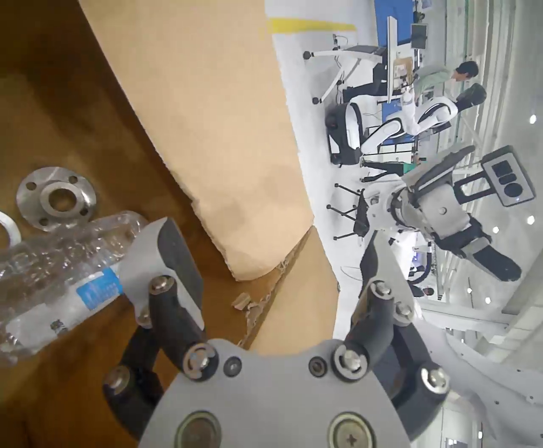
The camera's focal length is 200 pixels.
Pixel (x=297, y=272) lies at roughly 8.2 inches from the camera.
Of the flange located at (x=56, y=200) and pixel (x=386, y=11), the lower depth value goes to the flange located at (x=56, y=200).
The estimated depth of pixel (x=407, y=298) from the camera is 3.3 inches.
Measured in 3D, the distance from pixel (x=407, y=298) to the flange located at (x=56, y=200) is 10.5 inches.
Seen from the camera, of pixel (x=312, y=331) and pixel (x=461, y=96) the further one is pixel (x=461, y=96).
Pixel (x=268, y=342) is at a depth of 6.3 inches.
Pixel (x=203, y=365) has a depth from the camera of 2.4 inches.
